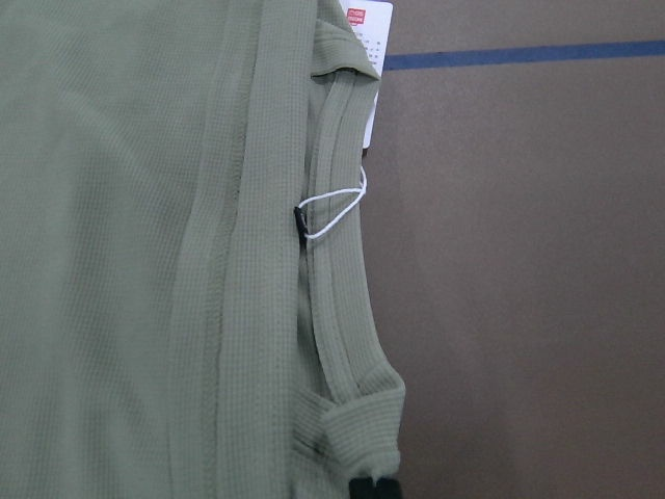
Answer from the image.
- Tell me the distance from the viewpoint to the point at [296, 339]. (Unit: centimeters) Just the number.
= 19
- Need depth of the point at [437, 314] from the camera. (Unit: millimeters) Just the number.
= 226
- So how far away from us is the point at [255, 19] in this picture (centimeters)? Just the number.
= 27
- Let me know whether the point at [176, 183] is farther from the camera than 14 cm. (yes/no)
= yes
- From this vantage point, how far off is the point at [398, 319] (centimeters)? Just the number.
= 22
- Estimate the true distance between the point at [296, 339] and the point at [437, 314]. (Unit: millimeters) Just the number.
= 75
